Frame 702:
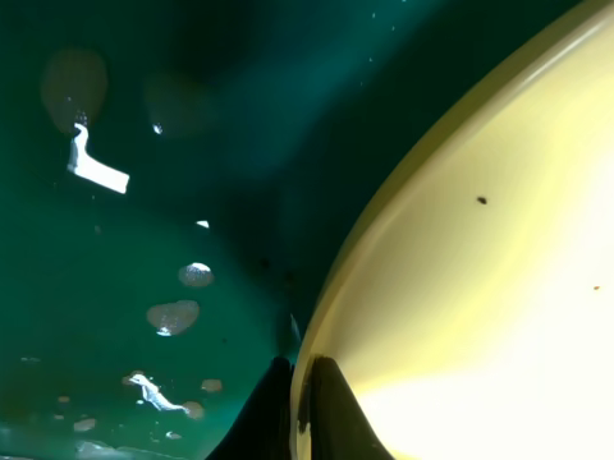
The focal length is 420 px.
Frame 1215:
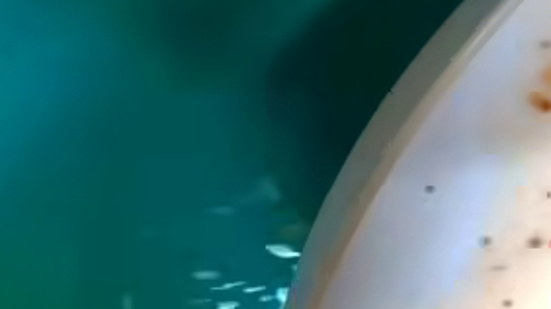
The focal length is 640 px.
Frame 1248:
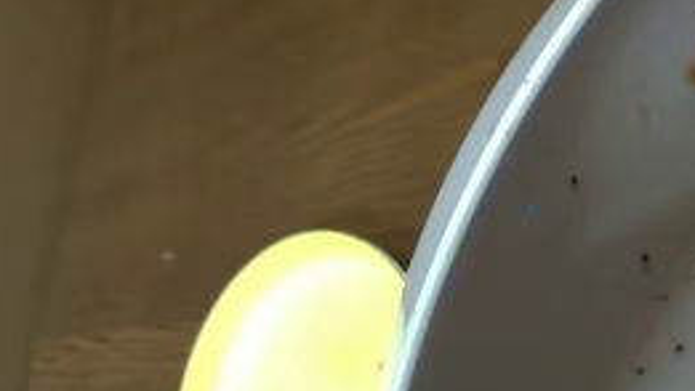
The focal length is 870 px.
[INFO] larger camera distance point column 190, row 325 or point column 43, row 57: Point column 43, row 57.
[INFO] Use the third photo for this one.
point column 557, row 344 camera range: 10.7 centimeters.
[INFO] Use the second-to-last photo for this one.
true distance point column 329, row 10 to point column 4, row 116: 8.0 centimeters.
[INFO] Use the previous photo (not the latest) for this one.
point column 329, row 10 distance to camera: 14.2 centimeters.
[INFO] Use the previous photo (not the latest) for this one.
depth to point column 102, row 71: 14.7 centimeters.
